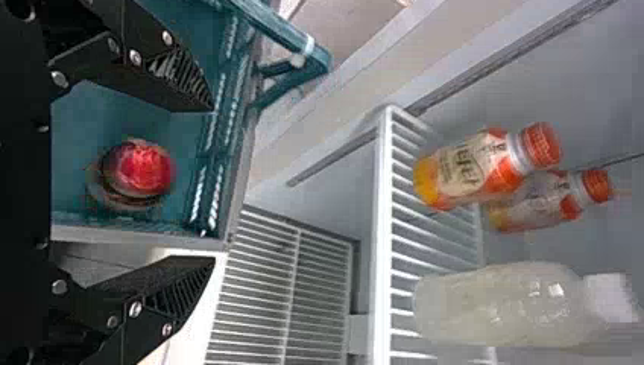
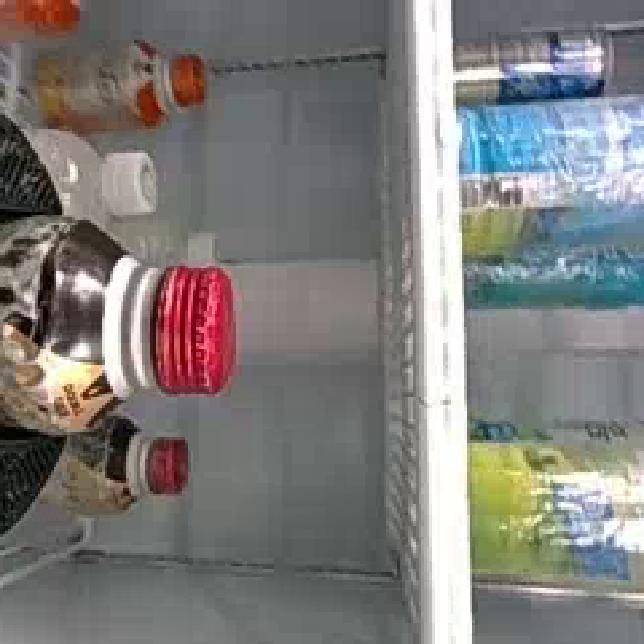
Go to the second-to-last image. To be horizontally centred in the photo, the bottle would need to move left.
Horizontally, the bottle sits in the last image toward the left.
